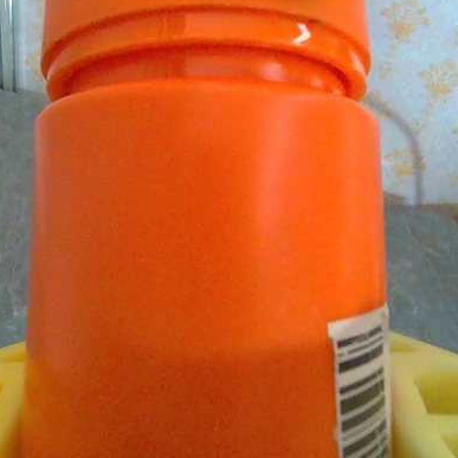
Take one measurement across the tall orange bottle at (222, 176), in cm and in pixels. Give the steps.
Real size ~ 4.6 cm
Opposite edges: (36, 176), (379, 176)
Size in the image = 379 - 36 = 343 px
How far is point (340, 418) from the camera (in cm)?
5.2
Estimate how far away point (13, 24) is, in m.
0.70
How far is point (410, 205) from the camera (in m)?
0.69
